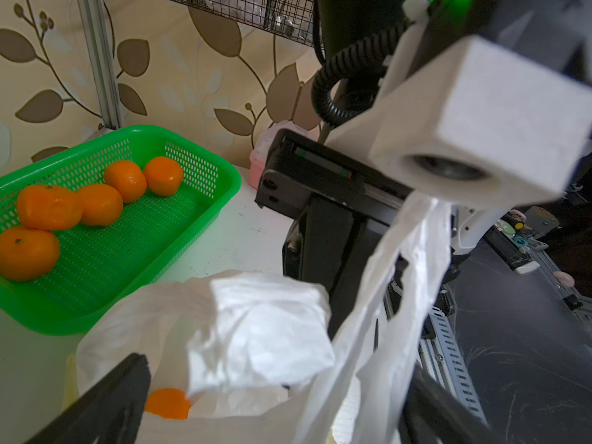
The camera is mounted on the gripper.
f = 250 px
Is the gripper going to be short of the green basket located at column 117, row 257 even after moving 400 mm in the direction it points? No.
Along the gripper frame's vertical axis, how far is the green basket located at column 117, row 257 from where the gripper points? You'd move 153 mm down.
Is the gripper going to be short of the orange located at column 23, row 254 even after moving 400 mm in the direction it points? No.
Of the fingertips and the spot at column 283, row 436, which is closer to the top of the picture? The fingertips are closer to the top edge than the spot at column 283, row 436.
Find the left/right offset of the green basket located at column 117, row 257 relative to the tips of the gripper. It comes to 255 mm to the left.
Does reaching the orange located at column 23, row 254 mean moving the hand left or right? Left, I think.
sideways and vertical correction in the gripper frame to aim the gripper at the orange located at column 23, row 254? The gripper should go 333 mm to the left and 103 mm down.
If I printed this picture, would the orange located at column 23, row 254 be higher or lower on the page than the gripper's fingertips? The orange located at column 23, row 254 is higher in the picture.
